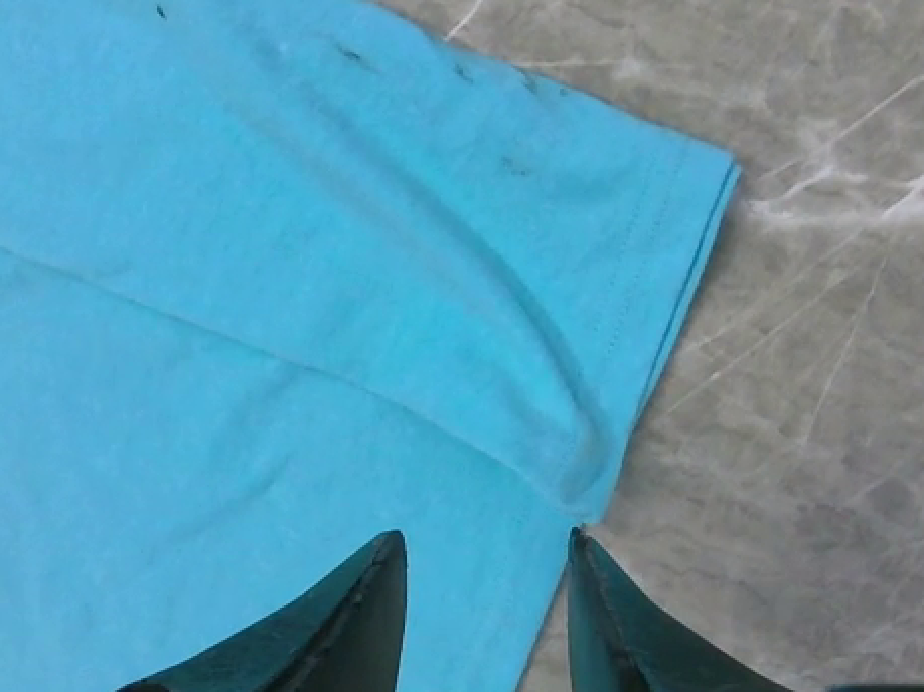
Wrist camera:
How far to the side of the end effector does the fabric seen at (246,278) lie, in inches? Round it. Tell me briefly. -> Roughly 3 inches left.
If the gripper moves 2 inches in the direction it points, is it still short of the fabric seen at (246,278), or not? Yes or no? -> yes
